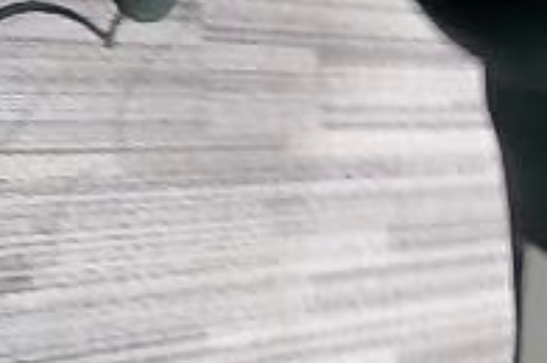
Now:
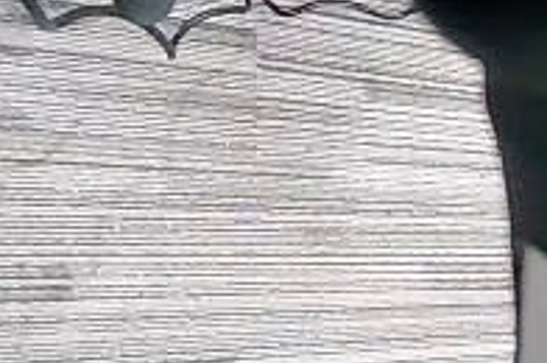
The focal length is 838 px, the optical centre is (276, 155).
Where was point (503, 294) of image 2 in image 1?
[470, 252]
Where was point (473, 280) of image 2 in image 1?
[437, 238]
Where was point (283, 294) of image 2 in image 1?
[247, 267]
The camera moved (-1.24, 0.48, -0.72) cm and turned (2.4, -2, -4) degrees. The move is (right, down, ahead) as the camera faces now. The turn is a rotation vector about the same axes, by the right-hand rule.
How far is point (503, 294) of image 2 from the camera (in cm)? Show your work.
Same point in image 1: (470, 252)
Lens distortion: small
Without the rotation = (470, 252) rotated by (-2.4, 2, 4) degrees = (494, 303)
Parallax in x = 494 - 503 = -9 px, too small to triangulate
Estimated depth: about 81.6 cm
